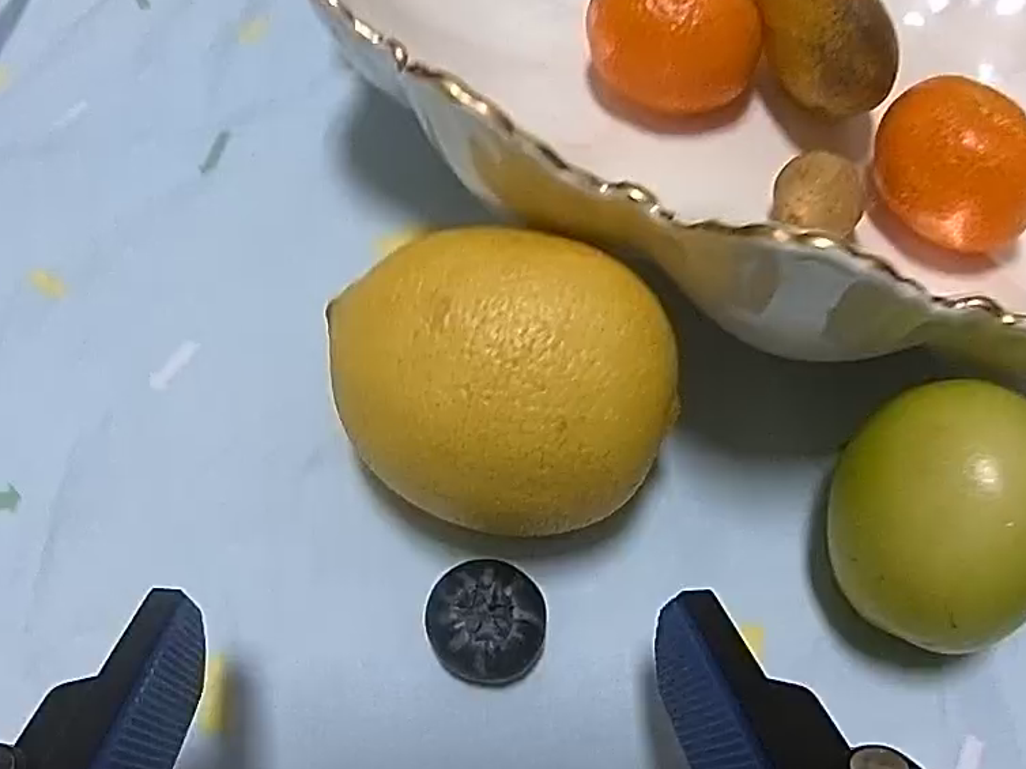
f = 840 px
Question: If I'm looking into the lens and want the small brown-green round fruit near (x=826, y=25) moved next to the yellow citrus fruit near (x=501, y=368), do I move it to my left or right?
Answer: Right.

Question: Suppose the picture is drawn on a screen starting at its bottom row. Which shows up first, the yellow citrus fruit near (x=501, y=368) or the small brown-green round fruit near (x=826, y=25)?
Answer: The yellow citrus fruit.

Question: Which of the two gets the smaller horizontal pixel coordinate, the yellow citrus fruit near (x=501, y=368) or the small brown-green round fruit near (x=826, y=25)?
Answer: The yellow citrus fruit.

